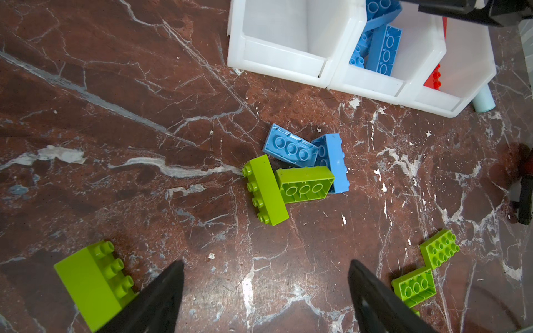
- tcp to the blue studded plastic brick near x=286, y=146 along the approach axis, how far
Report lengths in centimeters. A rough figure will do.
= 14
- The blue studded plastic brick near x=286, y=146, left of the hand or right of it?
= right
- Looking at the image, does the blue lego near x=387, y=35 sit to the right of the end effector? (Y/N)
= Y
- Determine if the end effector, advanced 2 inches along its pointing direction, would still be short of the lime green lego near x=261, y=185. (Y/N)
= Y
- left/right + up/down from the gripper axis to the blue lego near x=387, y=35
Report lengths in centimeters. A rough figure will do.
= right 17 and up 12
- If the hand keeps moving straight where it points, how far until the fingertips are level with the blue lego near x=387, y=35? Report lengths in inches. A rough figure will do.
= 9
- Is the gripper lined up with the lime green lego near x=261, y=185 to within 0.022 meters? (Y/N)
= Y
